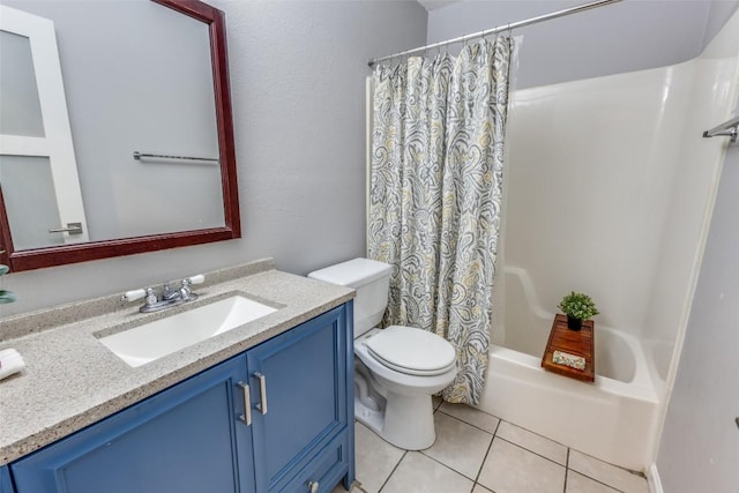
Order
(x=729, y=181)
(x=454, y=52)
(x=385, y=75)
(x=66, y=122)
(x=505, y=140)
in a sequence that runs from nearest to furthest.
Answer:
(x=66, y=122) → (x=729, y=181) → (x=505, y=140) → (x=385, y=75) → (x=454, y=52)

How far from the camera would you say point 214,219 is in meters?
1.29

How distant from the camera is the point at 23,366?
72cm

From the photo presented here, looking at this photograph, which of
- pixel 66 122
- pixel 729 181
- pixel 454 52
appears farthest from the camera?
pixel 454 52

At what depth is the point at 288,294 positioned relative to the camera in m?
1.20

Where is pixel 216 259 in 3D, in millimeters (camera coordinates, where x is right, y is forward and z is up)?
(-612, 1324, -51)

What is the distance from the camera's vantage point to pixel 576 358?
157 cm

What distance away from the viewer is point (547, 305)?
233 centimetres

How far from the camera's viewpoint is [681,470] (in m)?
1.13

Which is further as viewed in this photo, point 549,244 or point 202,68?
point 549,244

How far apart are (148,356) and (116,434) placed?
0.38 metres

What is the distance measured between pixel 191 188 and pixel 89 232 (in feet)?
1.12

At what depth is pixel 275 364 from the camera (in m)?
0.98

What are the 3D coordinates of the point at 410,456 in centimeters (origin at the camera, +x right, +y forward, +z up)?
(19, 155, -99)

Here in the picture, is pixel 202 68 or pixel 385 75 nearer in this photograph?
pixel 202 68

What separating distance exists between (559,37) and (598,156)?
0.77m

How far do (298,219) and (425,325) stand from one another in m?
0.91

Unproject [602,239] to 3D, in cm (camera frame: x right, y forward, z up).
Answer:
(146, 208, 4)

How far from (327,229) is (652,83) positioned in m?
1.96

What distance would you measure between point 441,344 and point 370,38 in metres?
1.70

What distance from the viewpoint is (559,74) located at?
2070mm

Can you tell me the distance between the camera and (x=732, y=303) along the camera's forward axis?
3.14ft

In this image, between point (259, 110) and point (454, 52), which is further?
point (454, 52)
